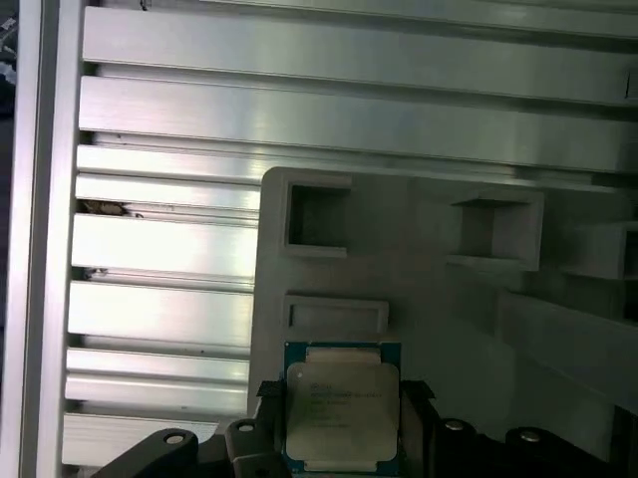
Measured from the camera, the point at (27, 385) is 22.9 centimeters away.
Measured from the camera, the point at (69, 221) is 22.7 centimeters away.
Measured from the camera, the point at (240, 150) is 23.0 centimeters away.
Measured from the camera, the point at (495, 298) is 22.7 centimeters away.
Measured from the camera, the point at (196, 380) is 23.3 centimeters away.
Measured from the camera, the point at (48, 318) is 22.8 centimeters away.
